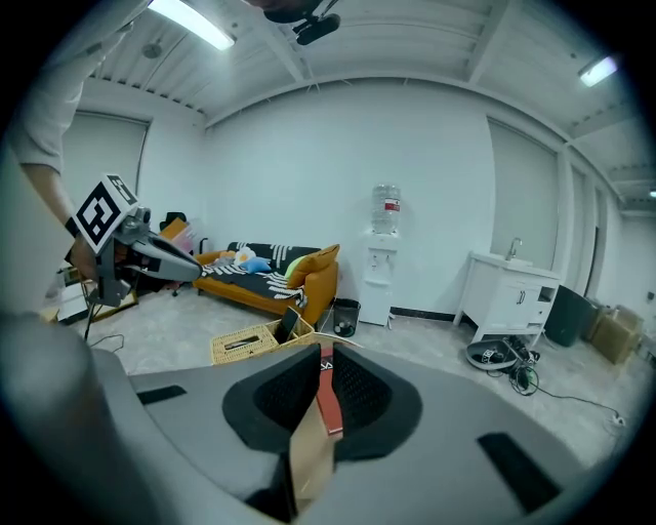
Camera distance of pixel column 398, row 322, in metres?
1.532 metres, roughly.
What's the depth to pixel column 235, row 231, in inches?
80.3 inches from the camera.
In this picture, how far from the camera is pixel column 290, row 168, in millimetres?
Depth: 1640 millimetres.
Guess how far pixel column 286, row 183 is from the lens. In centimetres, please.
Estimated at 169.2 centimetres.
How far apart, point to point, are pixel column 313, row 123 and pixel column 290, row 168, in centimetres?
That's roughly 62.4 centimetres.
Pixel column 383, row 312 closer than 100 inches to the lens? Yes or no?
Yes.
